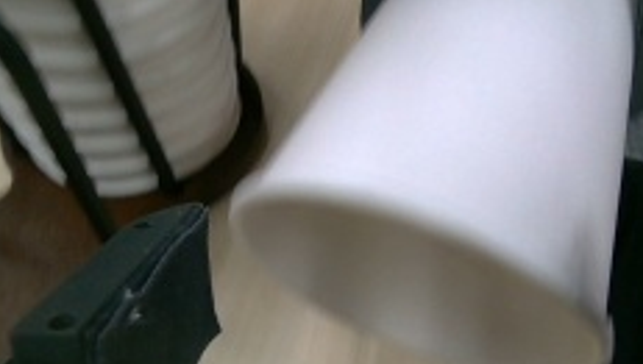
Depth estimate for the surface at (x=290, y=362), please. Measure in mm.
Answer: 221 millimetres
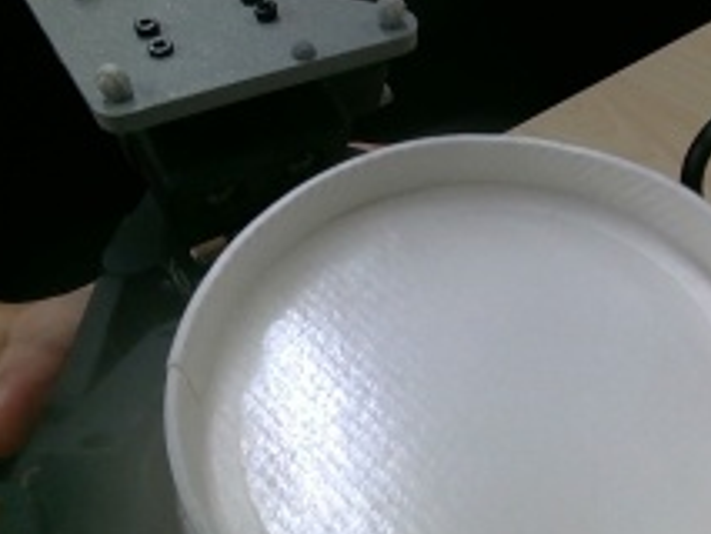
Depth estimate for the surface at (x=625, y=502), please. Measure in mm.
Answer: 65 millimetres
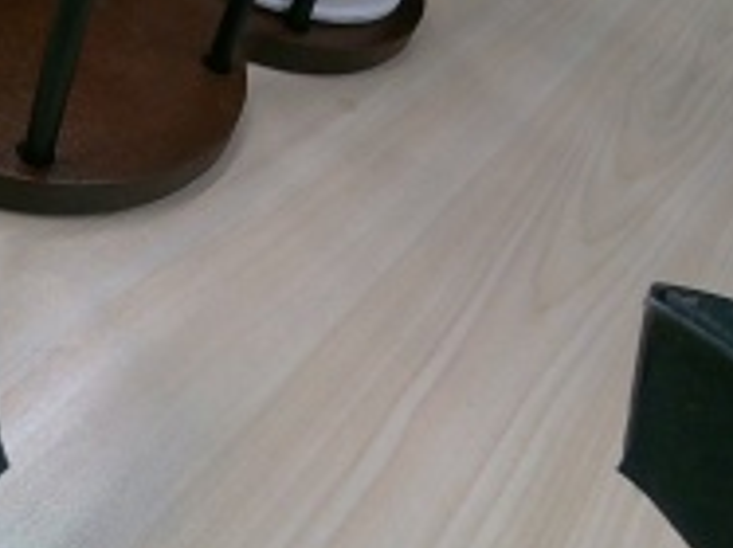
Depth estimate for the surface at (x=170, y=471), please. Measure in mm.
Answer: 163 millimetres
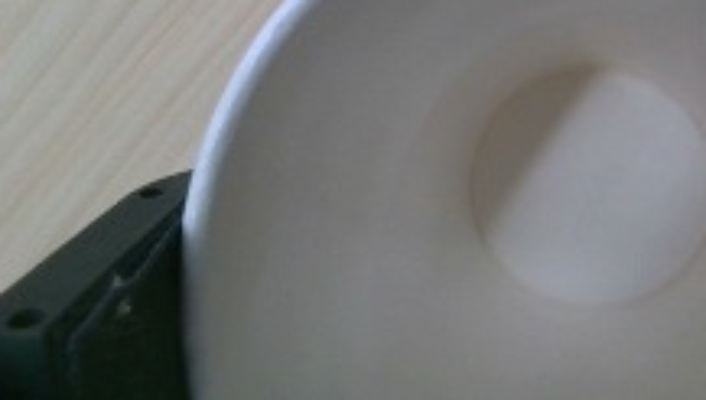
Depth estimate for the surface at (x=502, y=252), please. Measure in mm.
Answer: 151 millimetres
